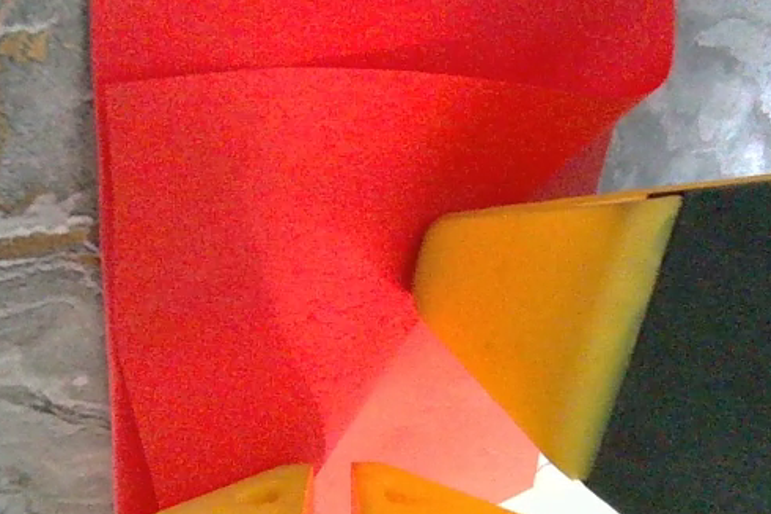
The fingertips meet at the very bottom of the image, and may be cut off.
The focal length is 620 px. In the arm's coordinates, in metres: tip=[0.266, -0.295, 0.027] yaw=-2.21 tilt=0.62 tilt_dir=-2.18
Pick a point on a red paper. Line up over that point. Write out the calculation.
Red paper: at (272, 192)
Going straight down, the gripper lands at: (290, 455)
Error right in the image ≈ -0.001 m
Error up in the image ≈ 0.045 m
Image right, in the arm's axes = (cos(yaw), sin(yaw)) = (cos(-2.21), sin(-2.21)) = (-0.597, -0.803)
Image up, in the arm's axes = (-sin(yaw), cos(yaw)) = (0.803, -0.597)
Move = error right × image right + error up × image up = -0.001 × (-0.597, -0.803) + 0.045 × (0.803, -0.597) = (0.037, -0.026) m
New position = tip + move = (0.266, -0.295) + (0.037, -0.026) = (0.303, -0.321) m
Length of the move = √(0.037² + (-0.026)²) = 0.045 m
Lined up before moving (within 0.02 m)? 0.045 ≥ 0.02, so no
